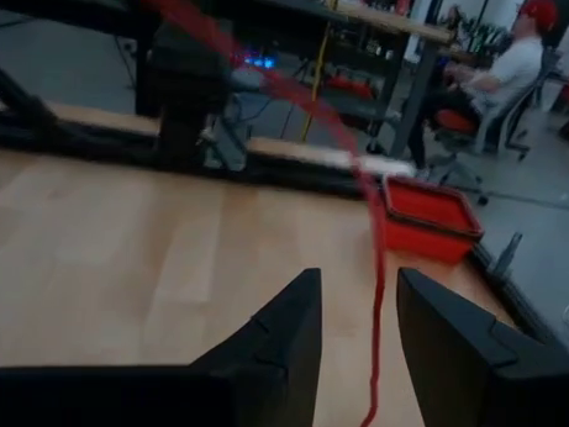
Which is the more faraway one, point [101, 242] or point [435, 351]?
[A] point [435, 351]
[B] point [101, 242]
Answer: B
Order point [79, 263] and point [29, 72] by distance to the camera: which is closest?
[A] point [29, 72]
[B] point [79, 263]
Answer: B
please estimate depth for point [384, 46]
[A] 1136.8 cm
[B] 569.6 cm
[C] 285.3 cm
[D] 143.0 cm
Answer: C
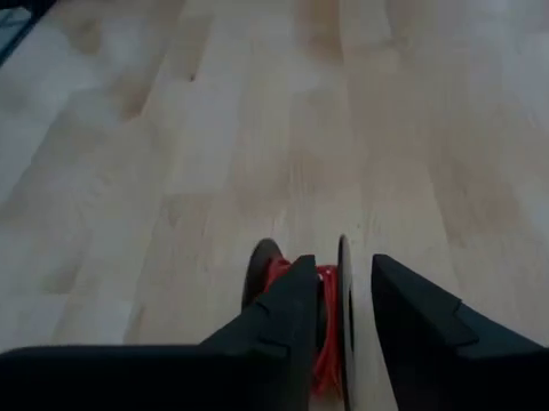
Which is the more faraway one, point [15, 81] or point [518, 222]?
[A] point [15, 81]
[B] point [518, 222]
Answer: A
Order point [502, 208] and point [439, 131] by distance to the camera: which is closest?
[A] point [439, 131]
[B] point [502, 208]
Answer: B
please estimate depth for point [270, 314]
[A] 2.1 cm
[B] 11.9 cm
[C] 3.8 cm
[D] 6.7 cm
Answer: D
